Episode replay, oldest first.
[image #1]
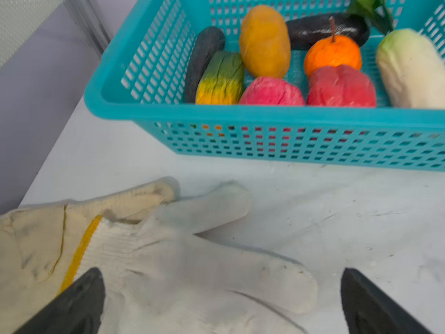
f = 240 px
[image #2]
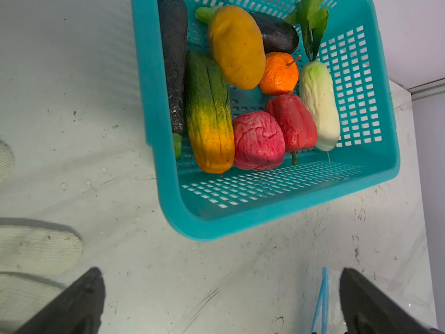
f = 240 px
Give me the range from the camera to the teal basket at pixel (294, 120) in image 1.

About 14.3cm

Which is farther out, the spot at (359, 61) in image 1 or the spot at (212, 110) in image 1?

The spot at (359, 61) in image 1

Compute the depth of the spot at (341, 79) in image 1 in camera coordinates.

About 21.3cm

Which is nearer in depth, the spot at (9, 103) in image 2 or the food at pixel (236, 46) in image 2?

The spot at (9, 103) in image 2

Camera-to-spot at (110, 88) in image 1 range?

About 19.5cm

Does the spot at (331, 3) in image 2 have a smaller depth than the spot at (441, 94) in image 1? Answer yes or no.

No

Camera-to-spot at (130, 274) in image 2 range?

About 23.1cm

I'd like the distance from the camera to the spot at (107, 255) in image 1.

About 20.5cm

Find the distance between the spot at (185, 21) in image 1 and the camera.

About 31.5cm

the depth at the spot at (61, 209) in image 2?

About 20.4cm

